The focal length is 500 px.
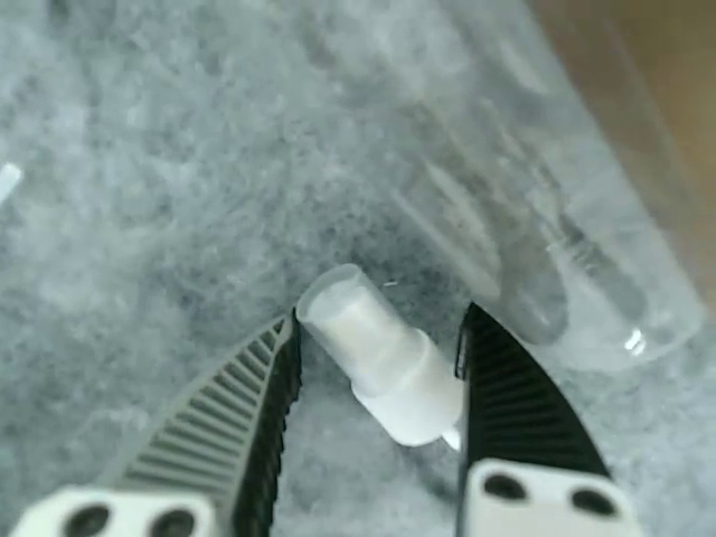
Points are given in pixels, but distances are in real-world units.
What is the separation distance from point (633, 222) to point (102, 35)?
0.118 meters

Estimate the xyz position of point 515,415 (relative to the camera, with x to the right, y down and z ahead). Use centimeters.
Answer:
(2.8, 2.6, 9.1)

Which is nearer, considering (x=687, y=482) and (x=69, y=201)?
(x=69, y=201)

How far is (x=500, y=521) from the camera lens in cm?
7.1

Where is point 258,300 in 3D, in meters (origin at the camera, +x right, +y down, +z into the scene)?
(-0.023, 0.006, 0.116)

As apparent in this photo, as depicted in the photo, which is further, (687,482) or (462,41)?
(687,482)

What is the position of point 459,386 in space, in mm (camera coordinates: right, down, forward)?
(21, 24, 105)

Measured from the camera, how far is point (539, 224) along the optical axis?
117mm

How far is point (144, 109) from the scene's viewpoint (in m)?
0.098

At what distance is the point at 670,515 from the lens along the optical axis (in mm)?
158

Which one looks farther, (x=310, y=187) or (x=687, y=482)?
(x=687, y=482)

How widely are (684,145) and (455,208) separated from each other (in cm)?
5.1

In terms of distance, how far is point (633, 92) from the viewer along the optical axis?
0.349 feet

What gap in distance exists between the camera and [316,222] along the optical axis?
0.362 ft

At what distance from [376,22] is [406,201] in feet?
0.117

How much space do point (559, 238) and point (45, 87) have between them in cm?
11.2

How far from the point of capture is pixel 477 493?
7.5 cm

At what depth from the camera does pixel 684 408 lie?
0.142 m

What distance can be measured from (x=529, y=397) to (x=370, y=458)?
0.058 meters

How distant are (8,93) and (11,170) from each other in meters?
0.015

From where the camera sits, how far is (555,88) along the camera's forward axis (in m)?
0.105
